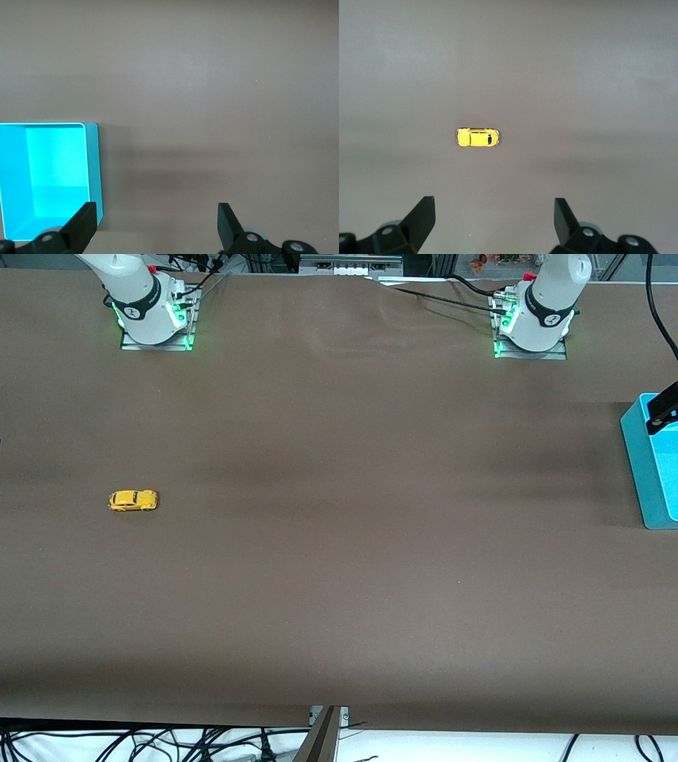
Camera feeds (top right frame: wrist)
Check which of the point at (414, 82) and the point at (420, 228) is farther from the camera.
Options: the point at (420, 228) | the point at (414, 82)
Answer: the point at (414, 82)
At what distance from the camera does the point at (657, 105) appear?
Options: 32.2cm | 52.8cm
Answer: 52.8cm
How far into the scene is the car seen at (477, 138), counting from the camera?
Options: 26.0cm | 13.3cm | 100.0cm | 51.0cm
Answer: 51.0cm
What is the direct line distance between the car seen at (477, 138) and the point at (411, 86)?
Options: 11.9cm | 6.7cm | 21.3cm | 3.8cm
Answer: 21.3cm
how far away is the point at (411, 86) from the camera in this shot
Options: 214.3cm | 105.0cm | 437.3cm | 51.5cm
Answer: 51.5cm
